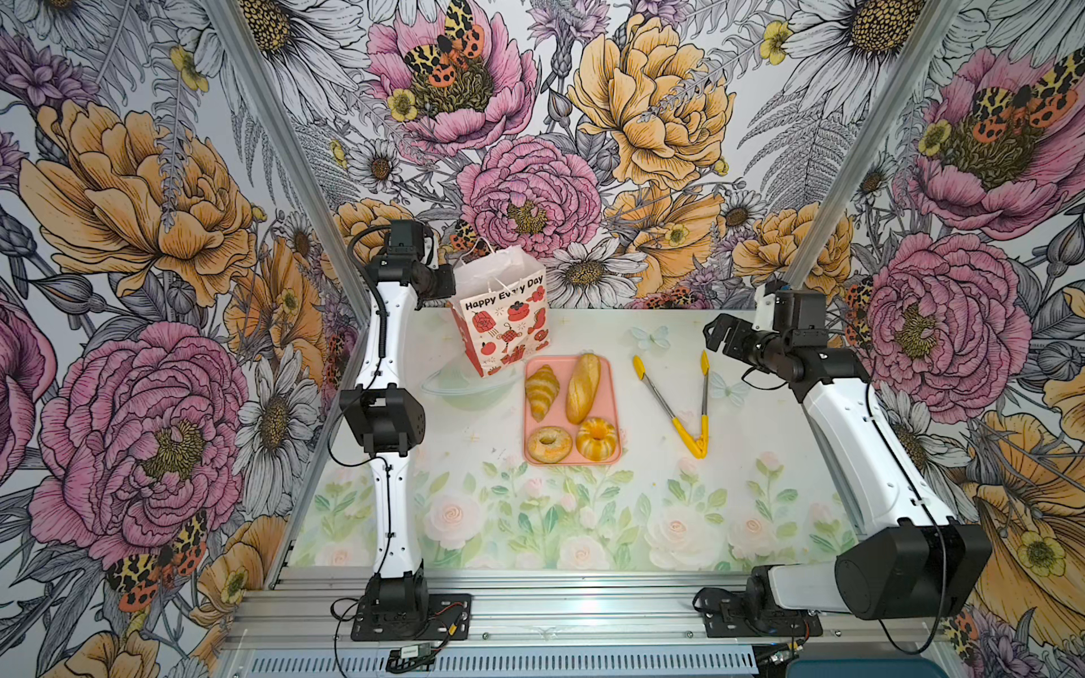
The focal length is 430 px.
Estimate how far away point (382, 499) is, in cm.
65.2
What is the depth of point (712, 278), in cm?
119.6
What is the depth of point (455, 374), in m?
1.105
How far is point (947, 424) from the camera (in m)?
0.738
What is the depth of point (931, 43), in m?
0.750
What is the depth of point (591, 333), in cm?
121.2
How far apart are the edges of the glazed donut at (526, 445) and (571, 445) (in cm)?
9.7
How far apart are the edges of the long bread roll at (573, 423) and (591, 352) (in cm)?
19.0
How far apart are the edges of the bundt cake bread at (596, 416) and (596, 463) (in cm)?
10.0
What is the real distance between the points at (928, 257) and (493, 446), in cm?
91.7
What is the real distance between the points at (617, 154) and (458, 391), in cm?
66.3
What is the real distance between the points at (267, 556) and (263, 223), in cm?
65.8
